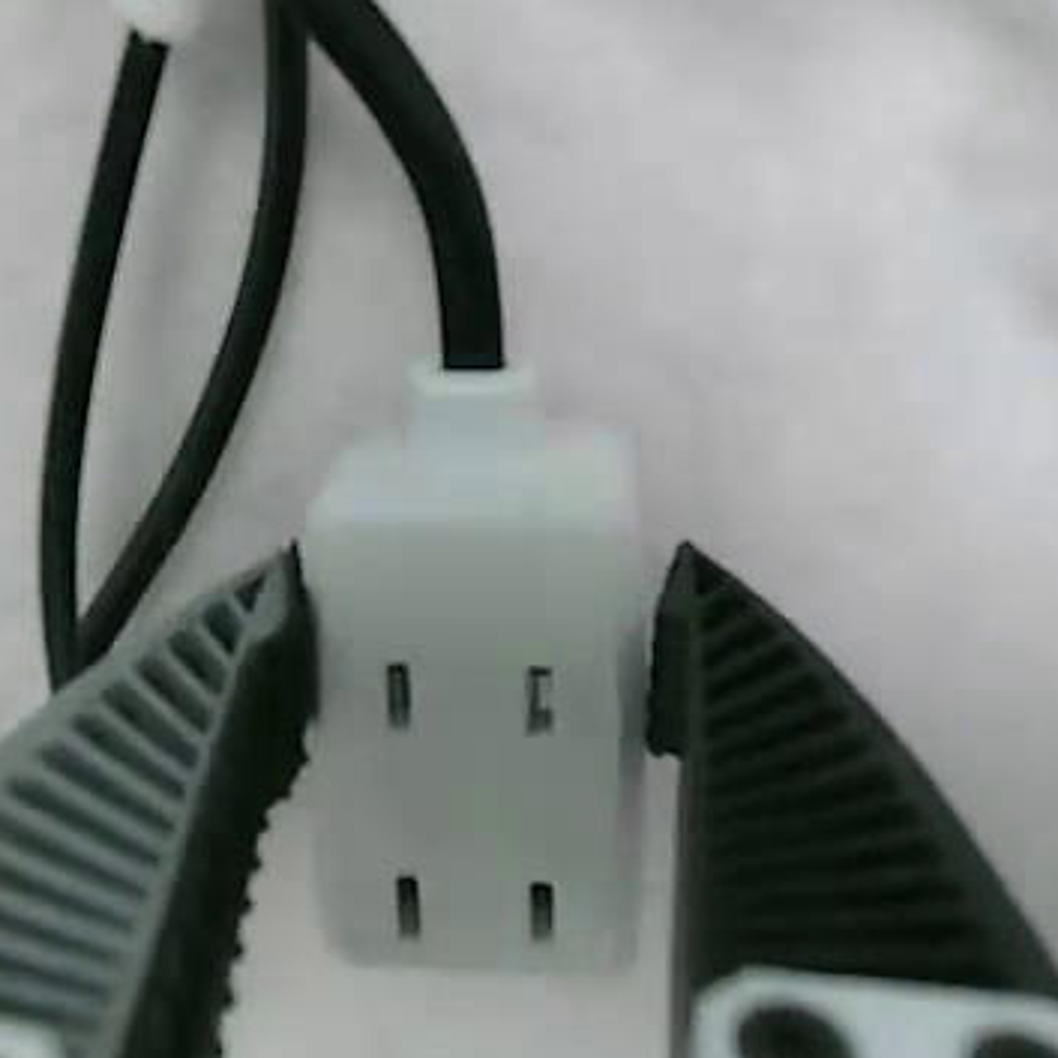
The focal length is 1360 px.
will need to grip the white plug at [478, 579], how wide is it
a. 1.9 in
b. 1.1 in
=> b.
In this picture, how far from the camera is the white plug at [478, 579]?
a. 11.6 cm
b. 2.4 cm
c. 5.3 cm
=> a.
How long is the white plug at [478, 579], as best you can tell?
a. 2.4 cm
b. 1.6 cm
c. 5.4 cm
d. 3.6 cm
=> c.
